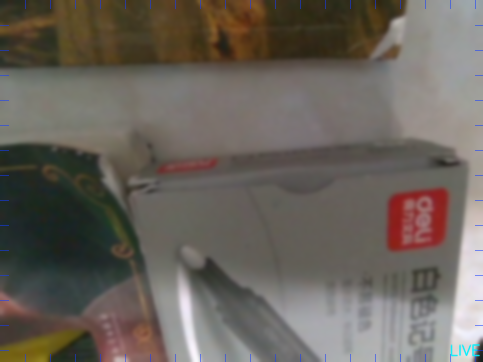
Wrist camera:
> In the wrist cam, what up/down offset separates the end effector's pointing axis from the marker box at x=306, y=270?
up 1.6 centimetres
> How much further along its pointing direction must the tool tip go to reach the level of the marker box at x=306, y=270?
1.3 centimetres
